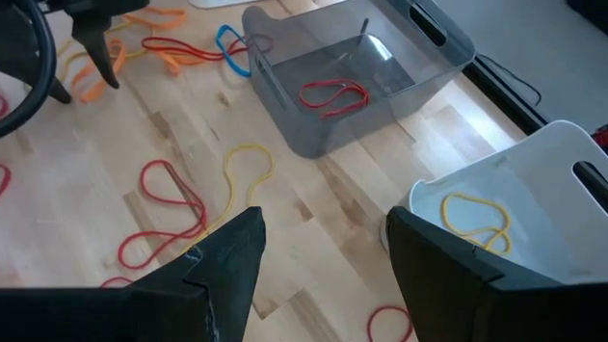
### Say the depth of the smoky basket at [360, 85].
14.1in

### Need depth of the pale basket at [504, 199] from the camera.
12.8in

### Along the viewing direction, how far away is the spot at pixel [217, 301]?
2.4in

### Can you measure the pale basket at [504, 199] to the spot at pixel [369, 242]?
6.1in

### Tell me the distance from the viewpoint to the spot at pixel [22, 137].
11.0in

### So how far away from us is the spot at pixel [346, 277] in this picture?
10.8in

